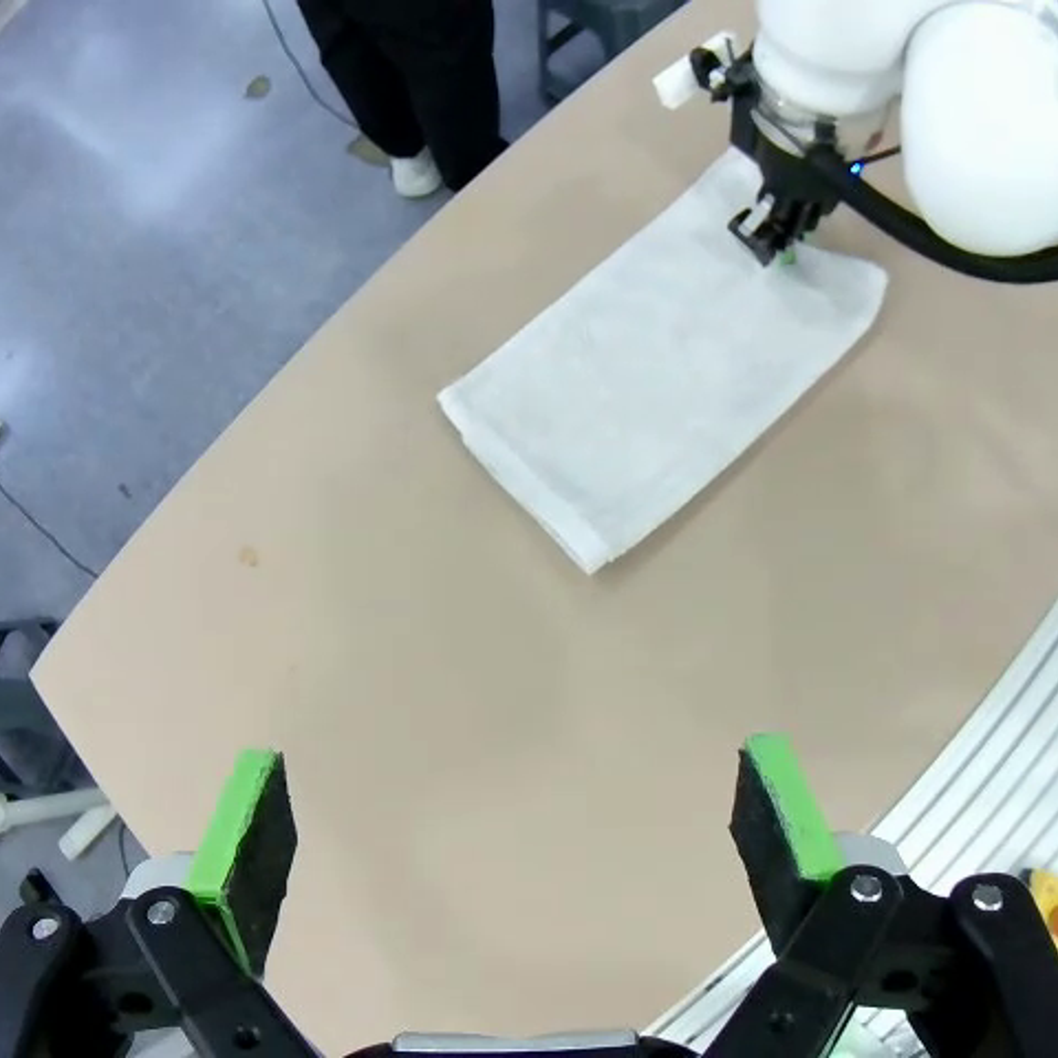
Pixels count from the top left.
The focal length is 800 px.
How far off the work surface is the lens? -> The camera is at 59.3 cm.
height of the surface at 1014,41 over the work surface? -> It's 34.1 cm up.
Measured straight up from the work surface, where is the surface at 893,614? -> Its height is 0.0 cm.
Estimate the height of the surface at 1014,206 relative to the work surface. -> Its height is 30.3 cm.
